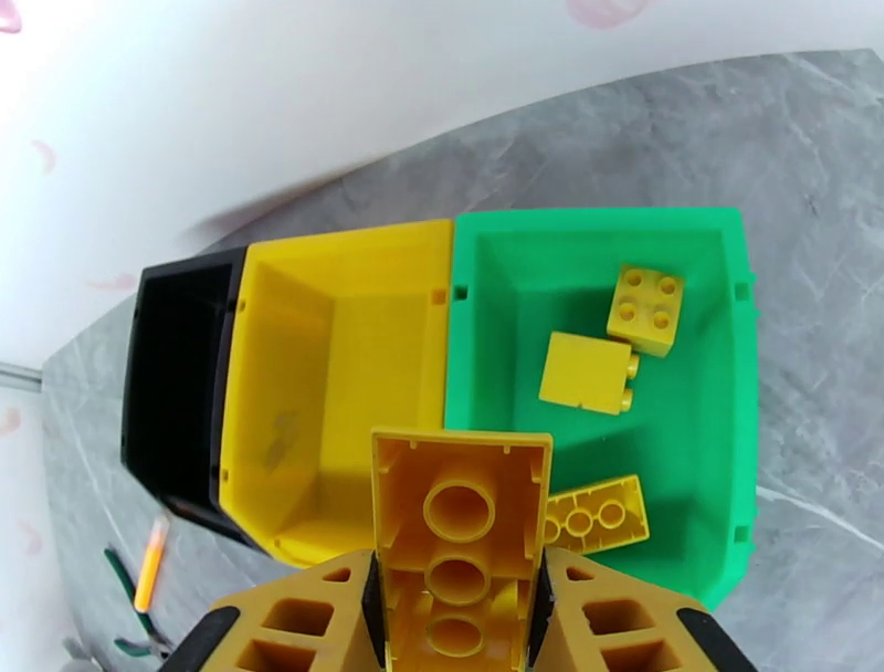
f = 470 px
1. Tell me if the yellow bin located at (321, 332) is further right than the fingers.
No.
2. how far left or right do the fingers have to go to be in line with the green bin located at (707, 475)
10.9 cm right.
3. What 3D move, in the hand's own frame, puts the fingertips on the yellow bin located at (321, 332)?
8.5 cm left, 4.1 cm down, 19.5 cm forward.
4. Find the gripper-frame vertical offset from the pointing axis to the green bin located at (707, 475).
5.0 cm down.
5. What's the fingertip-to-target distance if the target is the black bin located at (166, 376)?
29.4 cm.
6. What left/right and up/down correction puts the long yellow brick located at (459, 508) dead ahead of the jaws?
0.1 cm left, 2.0 cm up.
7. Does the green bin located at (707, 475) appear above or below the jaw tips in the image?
Above.
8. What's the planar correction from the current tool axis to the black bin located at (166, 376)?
21.3 cm left, 7.3 cm down.
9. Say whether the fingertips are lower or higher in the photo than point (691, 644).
Higher.
